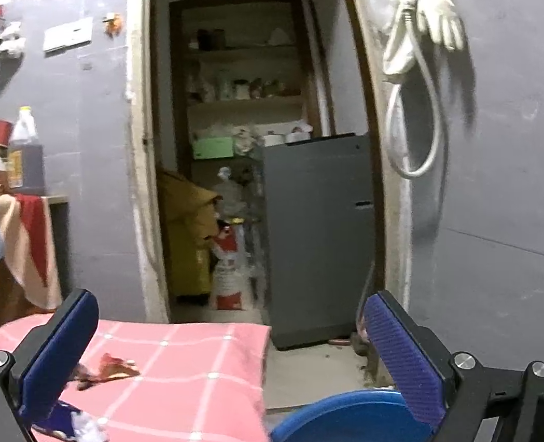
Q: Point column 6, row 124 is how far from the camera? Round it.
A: 0.7 meters
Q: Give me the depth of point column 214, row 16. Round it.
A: 1.9 meters
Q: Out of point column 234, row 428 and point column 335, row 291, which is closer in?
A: Point column 234, row 428
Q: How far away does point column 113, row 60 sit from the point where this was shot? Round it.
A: 0.7 meters
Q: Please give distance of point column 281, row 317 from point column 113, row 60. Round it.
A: 1.1 meters
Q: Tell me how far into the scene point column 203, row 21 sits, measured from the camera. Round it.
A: 1.9 meters
